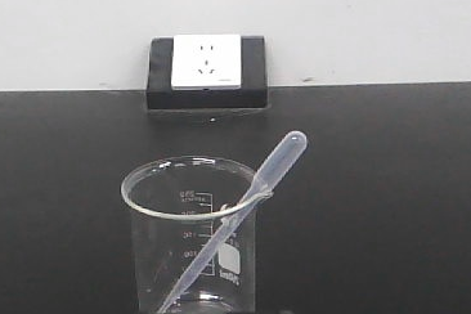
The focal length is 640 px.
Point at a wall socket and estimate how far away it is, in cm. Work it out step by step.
Location: (205, 59)
Edges: (173, 61), (241, 61)
Span in pixels = 241 - 173 = 68 px
Physical span ≈ 8.5 cm
Depth = focal length * physical span / span in pixels = 640 * 8.5 / 68 = 80.0 cm
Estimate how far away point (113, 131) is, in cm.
71.6
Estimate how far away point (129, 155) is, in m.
0.652
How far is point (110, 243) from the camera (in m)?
0.489
